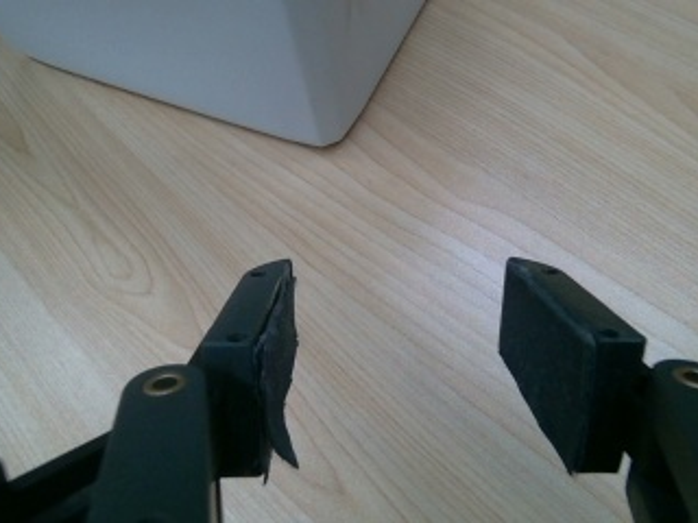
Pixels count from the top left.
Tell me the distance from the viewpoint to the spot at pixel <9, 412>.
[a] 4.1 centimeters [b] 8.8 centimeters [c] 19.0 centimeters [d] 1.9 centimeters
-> [c]
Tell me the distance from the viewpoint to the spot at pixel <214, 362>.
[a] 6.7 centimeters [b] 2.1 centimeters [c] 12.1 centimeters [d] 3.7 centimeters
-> [a]
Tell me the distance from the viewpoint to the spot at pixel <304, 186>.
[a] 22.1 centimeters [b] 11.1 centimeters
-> [a]
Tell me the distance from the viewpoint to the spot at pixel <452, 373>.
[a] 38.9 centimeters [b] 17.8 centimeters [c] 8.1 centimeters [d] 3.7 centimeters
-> [b]
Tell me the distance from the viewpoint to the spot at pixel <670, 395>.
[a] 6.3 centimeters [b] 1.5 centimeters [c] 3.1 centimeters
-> [a]
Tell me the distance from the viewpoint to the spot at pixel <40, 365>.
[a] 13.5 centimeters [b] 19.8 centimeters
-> [b]
